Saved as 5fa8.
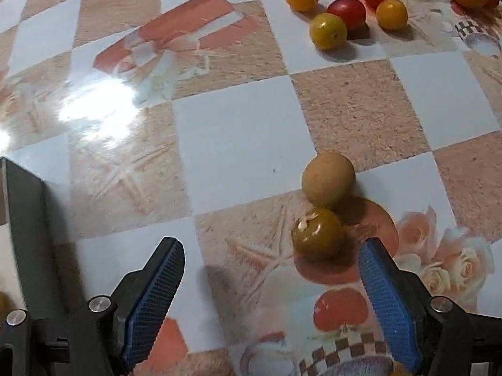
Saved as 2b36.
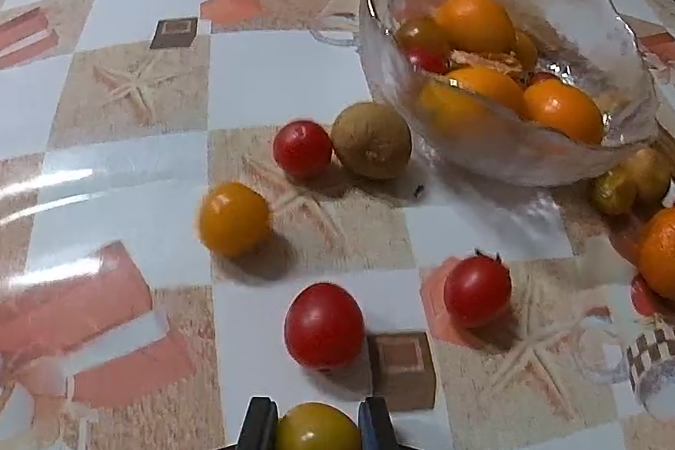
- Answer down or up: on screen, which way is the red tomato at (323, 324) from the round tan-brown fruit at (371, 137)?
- Down.
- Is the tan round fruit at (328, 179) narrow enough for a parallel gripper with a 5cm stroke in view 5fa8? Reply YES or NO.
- YES.
